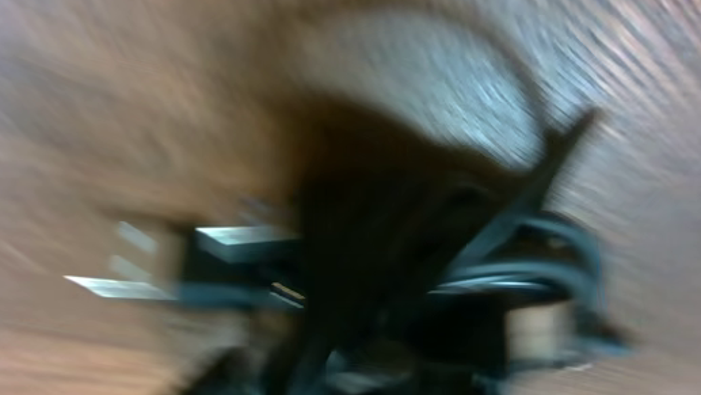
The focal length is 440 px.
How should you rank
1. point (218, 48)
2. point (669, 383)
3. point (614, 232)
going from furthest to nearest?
point (669, 383), point (614, 232), point (218, 48)

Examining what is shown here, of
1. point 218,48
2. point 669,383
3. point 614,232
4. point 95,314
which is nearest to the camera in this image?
point 218,48

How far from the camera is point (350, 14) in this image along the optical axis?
2.59 inches

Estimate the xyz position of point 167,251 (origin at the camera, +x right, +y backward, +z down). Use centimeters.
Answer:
(-3.5, -8.3, 1.0)

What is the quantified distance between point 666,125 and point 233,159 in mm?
93

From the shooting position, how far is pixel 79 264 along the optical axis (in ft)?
0.258

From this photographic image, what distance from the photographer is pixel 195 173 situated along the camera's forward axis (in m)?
0.074

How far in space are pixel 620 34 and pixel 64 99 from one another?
0.093 metres

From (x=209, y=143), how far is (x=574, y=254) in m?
0.092

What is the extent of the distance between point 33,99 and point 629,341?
0.198m

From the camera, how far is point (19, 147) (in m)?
0.063

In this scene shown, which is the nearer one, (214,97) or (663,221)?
(214,97)

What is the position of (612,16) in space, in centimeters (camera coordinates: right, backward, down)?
(4.5, -7.9, -3.1)

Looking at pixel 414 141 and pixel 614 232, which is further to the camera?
pixel 614 232

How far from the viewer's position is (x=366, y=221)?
0.080m

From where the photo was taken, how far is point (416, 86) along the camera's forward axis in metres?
0.076

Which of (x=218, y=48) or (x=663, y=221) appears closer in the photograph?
(x=218, y=48)

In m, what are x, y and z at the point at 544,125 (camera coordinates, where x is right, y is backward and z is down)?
(0.039, -0.089, -0.014)

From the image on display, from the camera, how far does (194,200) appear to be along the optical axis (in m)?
0.077

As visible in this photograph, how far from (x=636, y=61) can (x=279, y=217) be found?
0.242ft

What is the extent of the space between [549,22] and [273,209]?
5.8 cm

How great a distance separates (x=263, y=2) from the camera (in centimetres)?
6.1

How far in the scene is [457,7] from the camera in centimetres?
7.0
